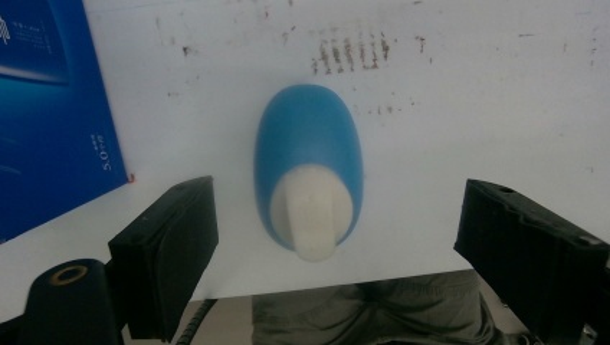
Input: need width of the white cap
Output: Somewhere near 3.1 cm.
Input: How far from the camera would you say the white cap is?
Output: 11.5 cm from the camera.
